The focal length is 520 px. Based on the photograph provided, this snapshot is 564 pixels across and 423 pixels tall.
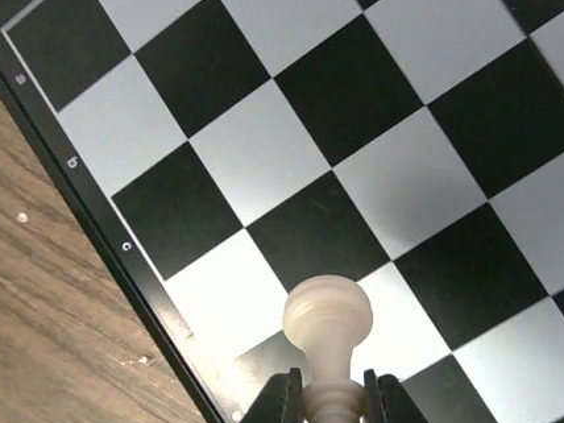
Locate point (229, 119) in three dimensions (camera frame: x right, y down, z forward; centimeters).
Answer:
(-1.5, -2.7, 15.4)

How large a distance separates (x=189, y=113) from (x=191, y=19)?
0.091 ft

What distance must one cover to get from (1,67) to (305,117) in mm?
101

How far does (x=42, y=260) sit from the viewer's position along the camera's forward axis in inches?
7.59

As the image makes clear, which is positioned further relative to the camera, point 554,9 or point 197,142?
point 197,142

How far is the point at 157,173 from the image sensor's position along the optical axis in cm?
16.1

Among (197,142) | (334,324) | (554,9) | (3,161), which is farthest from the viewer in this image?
(3,161)

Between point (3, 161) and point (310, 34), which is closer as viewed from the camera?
point (310, 34)

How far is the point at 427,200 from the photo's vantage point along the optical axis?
142mm

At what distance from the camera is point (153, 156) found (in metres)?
0.161

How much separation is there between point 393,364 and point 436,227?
0.138 feet

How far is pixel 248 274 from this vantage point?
156mm

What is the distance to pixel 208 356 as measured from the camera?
16.2 cm

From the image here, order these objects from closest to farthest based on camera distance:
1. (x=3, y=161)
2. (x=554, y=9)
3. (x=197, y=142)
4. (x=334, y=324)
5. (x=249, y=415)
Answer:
(x=249, y=415) → (x=334, y=324) → (x=554, y=9) → (x=197, y=142) → (x=3, y=161)

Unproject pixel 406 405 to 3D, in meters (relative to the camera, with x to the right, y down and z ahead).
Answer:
(0.019, 0.029, 0.076)

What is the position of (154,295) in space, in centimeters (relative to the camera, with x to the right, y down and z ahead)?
(-4.0, 2.6, 16.4)

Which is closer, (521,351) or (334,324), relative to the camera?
(334,324)

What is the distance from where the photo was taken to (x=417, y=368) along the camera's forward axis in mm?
146

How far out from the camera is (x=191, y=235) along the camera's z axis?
160 millimetres

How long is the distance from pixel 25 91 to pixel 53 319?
0.266 feet

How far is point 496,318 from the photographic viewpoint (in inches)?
5.50

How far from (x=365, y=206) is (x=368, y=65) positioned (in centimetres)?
4.0

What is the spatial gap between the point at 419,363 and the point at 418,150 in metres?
0.061
